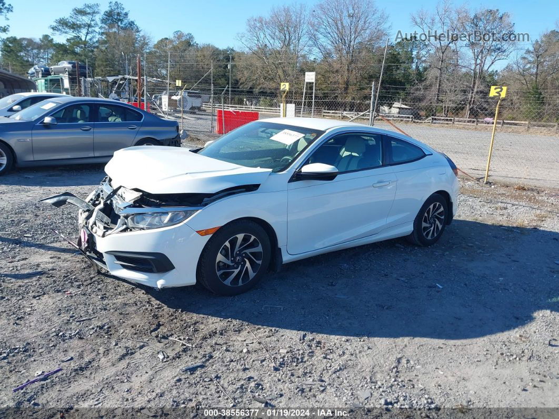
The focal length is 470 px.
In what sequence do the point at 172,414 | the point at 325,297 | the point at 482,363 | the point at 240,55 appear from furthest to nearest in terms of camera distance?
the point at 240,55 → the point at 325,297 → the point at 482,363 → the point at 172,414

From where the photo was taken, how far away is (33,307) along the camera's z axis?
3961 mm

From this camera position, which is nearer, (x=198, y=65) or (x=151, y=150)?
(x=151, y=150)

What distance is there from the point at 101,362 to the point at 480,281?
3.94m

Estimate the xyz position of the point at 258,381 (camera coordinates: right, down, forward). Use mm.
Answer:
(-145, 1167, 3199)

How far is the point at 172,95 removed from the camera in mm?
34219

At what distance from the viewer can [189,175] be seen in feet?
13.6

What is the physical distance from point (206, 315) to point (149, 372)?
2.84 feet

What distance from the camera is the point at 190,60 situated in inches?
1194

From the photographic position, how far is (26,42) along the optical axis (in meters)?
72.1

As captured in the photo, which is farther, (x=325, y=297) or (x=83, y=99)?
(x=83, y=99)

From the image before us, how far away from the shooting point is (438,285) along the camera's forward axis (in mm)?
4980

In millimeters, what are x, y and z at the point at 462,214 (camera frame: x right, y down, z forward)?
(3092, 89, 7977)

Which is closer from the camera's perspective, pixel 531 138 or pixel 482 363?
pixel 482 363

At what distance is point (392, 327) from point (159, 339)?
195 cm

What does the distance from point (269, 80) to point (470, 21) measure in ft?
69.0

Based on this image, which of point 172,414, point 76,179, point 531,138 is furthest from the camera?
point 531,138

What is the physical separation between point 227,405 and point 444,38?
137ft

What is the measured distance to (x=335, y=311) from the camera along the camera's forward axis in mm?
4258

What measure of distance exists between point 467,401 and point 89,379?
2.51 m

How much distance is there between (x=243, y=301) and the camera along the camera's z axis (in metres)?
4.29

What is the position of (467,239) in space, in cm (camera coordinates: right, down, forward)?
(265, 42, 665)

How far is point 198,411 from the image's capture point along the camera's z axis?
2.87 meters
